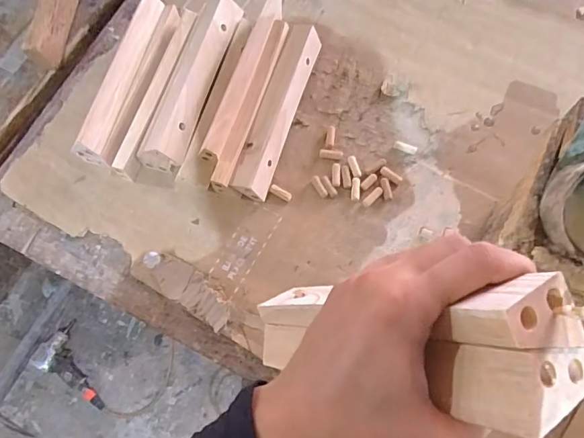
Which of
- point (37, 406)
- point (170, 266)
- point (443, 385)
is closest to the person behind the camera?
point (443, 385)

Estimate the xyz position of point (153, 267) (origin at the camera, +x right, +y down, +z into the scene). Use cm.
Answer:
(-16.9, 5.9, 56.3)

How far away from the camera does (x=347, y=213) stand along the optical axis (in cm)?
58.2

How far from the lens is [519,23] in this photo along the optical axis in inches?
25.74

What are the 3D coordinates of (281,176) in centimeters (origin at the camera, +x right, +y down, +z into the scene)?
(-1.4, -5.5, 59.8)

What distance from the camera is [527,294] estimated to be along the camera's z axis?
0.603 ft

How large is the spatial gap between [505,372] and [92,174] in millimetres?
554

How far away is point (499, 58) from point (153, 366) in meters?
1.130

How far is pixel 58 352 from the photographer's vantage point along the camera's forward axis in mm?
1261

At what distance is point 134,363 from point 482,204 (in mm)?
1067

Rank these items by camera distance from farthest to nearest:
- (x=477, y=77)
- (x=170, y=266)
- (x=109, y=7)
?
(x=109, y=7), (x=477, y=77), (x=170, y=266)

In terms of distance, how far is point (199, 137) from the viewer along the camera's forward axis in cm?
59.8

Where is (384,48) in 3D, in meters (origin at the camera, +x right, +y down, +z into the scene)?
(0.132, -0.244, 0.658)

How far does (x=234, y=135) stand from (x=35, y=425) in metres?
1.110

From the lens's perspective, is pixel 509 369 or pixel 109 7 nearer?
pixel 509 369

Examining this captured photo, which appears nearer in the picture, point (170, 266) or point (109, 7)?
point (170, 266)

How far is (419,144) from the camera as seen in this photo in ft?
2.003

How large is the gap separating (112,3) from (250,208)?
1.359 feet

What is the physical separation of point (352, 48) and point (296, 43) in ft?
0.289

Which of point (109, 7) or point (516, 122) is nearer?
point (516, 122)

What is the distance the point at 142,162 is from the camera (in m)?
0.598

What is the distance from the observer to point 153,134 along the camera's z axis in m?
0.583

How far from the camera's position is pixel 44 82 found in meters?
0.676
